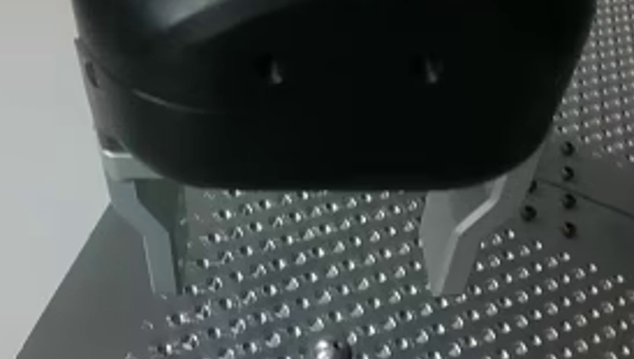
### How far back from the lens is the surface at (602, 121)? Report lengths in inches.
24.3

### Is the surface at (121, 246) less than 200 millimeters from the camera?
No.

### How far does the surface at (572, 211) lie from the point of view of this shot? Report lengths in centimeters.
52.2

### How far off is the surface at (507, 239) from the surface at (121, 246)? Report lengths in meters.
0.256

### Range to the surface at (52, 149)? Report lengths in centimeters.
40.7

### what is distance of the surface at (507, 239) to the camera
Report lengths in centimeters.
48.0

